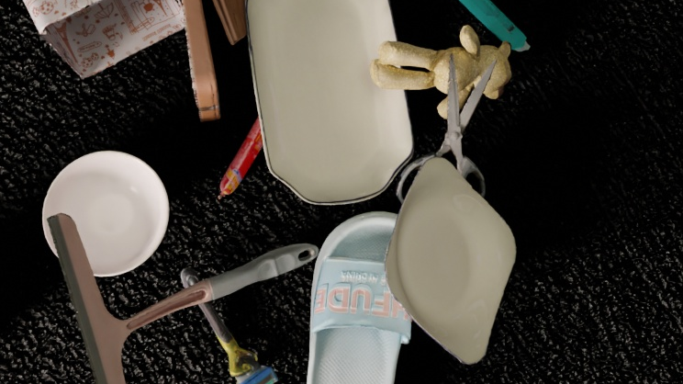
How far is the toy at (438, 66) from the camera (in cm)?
87.6
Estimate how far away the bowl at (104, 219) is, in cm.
83.0
